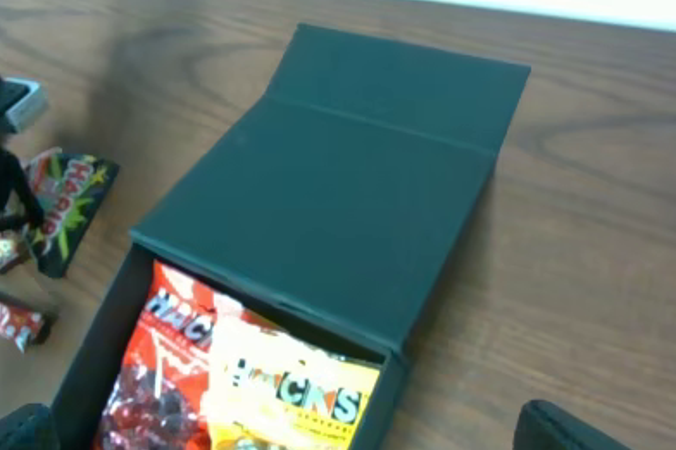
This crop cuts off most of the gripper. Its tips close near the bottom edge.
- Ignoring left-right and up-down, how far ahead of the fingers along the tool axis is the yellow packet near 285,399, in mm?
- around 211 millimeters
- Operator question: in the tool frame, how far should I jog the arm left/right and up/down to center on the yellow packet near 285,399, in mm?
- right: 4 millimeters and down: 169 millimeters
